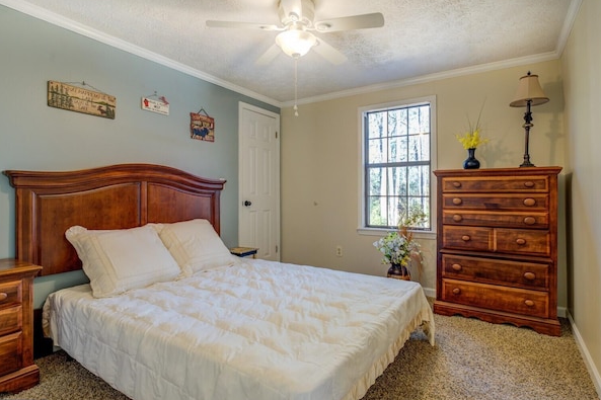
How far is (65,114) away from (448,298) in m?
3.57

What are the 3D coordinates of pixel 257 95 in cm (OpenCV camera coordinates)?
(-55, -136, 415)

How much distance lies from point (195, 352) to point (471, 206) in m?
2.57

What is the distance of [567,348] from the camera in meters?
2.23

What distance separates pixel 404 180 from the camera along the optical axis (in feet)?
12.3

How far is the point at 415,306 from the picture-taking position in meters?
2.07

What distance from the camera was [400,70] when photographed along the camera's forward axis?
11.0ft

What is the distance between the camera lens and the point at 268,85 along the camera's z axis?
3812 millimetres

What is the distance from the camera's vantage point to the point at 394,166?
382 cm

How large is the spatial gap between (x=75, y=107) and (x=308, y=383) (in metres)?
2.63

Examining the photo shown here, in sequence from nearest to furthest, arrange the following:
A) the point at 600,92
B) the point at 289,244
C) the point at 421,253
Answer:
1. the point at 600,92
2. the point at 421,253
3. the point at 289,244

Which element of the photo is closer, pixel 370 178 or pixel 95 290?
pixel 95 290

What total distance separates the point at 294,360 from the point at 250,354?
174 mm

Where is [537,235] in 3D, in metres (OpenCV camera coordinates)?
(1.96, 0.29, 2.55)

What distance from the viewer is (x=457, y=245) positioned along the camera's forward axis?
2.87 meters

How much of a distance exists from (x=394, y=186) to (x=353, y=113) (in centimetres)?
107

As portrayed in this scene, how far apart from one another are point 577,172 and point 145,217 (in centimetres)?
352

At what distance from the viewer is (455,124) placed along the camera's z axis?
11.1 feet

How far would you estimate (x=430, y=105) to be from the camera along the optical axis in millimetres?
3534

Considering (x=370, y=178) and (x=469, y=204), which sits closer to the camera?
(x=469, y=204)

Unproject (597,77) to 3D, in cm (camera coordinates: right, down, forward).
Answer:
(174, -72, 182)

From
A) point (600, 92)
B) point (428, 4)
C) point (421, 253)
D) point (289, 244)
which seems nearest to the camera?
point (600, 92)

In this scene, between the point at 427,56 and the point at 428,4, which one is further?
the point at 427,56
